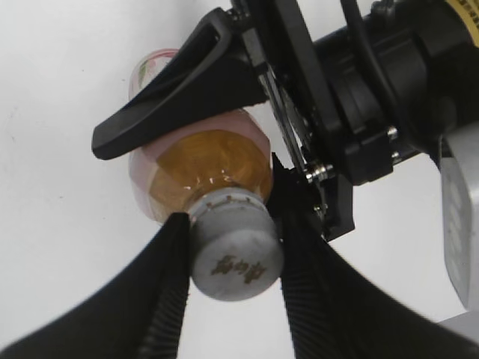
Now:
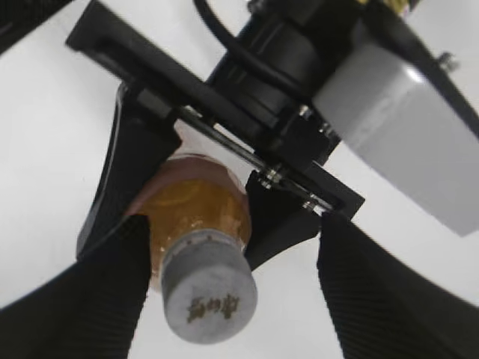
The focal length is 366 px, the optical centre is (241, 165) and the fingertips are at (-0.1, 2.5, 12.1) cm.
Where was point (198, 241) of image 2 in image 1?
[237, 199]
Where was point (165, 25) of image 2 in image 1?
out of view
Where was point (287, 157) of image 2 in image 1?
[352, 165]
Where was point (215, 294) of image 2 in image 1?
[247, 257]
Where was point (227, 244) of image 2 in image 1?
[266, 213]
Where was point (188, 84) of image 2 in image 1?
[302, 50]
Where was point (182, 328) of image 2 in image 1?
[203, 278]
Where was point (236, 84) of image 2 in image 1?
[342, 74]
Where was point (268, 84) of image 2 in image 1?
[369, 89]
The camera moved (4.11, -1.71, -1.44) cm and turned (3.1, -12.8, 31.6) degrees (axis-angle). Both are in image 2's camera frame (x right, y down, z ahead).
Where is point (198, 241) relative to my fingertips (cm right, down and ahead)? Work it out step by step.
Match in image 1: (237, 199)
Lens distortion: small
Without the rotation = (237, 199) rotated by (-3.1, 12.8, -31.6) degrees = (341, 194)
Shift in x = 341 - 198 = 143 px
Pixels from centre = 341 - 241 = 100 px
Depth = (focal length * move right - pixels from centre * move ahead) / shift = (366 * 4.11 - 100 * (-1.44)) / 143 = (1504.26 - (-144)) / 143 = 1648.26 / 143 = 11.5 cm
Right of the camera = (x - centre x) * depth / focal length = (198 - 241) * 11.5 / 366 = -1.4 cm
Down from the camera = (y - centre y) * depth / focal length = (241 - 165) * 11.5 / 366 = 2.4 cm
Offset = (right, down, depth) - fingertips = (-1.4, 2.4, 11.5) - (-0.1, 2.5, 12.1) = (-1.3, -0.1, -0.6) cm
Between the fingers? yes
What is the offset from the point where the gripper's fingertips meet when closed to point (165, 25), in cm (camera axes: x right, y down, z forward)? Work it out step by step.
Match in image 1: out of view, so can't triangulate
Depth by eye ~ 28.8 cm
Right of the camera = (x - centre x) * depth / focal length = (165 - 241) * 28.8 / 366 = -6.0 cm
Down from the camera = (y - centre y) * depth / focal length = (25 - 165) * 28.8 / 366 = -11.0 cm
Offset = (right, down, depth) - fingertips = (-6.0, -11.0, 28.8) - (-0.1, 2.5, 12.1) = (-5.9, -13.5, 16.7) cm
Between the fingers? no
